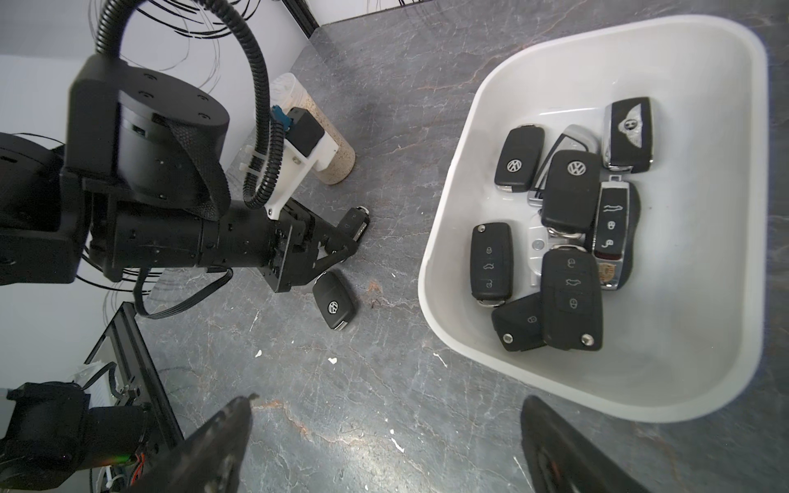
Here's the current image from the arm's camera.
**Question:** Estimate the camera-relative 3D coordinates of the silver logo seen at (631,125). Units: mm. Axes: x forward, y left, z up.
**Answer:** (215, -192, 87)

